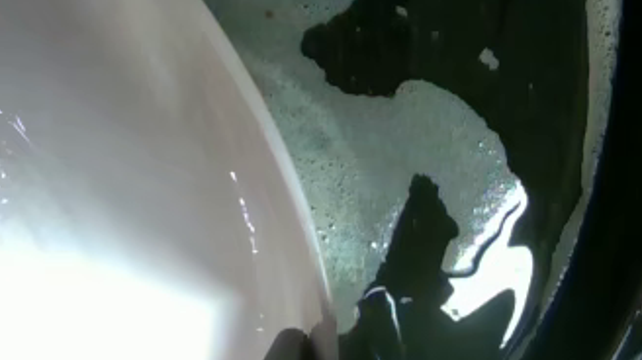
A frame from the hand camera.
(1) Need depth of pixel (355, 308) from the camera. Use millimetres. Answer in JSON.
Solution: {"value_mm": 138}
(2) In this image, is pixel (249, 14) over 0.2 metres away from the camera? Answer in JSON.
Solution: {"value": false}
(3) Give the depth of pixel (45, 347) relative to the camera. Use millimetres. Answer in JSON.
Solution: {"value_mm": 127}
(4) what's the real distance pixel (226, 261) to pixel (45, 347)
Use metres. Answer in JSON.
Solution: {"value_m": 0.040}
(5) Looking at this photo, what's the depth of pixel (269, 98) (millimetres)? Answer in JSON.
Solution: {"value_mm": 113}
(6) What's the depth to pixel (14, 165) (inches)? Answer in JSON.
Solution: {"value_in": 4.5}
